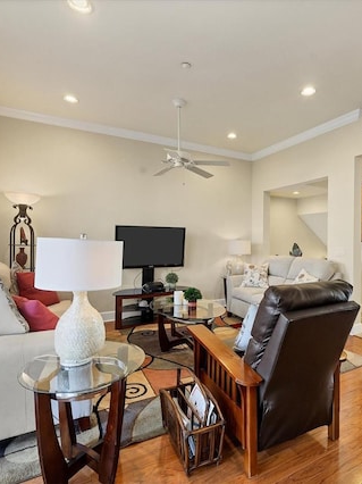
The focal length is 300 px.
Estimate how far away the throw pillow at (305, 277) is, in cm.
424.8
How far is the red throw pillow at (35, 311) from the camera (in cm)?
214.1
